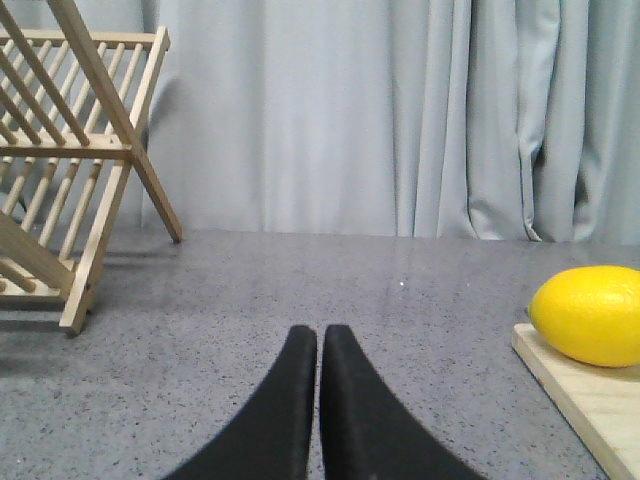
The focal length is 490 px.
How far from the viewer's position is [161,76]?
2.171ft

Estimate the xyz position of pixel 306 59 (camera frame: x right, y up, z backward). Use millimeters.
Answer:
(-19, 218, -672)

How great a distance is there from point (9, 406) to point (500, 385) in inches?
12.42

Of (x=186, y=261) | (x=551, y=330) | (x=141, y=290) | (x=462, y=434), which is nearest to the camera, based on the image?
(x=462, y=434)

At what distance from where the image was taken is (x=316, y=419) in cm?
21.6

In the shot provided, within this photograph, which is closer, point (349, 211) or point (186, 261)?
point (186, 261)

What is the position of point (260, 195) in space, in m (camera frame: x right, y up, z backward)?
(-0.088, 0.036, -0.724)

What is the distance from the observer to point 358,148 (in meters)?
0.694

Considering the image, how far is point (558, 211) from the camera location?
0.702 m

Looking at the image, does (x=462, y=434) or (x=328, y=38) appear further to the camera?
(x=328, y=38)

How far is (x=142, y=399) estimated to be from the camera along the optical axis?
1.033 feet

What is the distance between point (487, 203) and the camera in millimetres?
712

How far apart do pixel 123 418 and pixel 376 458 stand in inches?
11.04

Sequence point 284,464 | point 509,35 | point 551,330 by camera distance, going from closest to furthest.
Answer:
point 284,464, point 551,330, point 509,35

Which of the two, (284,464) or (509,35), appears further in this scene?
(509,35)

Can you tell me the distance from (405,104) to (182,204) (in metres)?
0.348

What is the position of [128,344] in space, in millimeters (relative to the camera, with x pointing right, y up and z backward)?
(-148, -96, -383)

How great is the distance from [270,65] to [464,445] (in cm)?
54.4

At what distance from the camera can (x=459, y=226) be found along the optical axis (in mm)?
713

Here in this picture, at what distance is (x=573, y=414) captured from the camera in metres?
0.292

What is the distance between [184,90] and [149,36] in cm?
8.1

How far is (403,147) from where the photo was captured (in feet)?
2.293

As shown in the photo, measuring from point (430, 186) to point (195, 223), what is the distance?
1.130ft
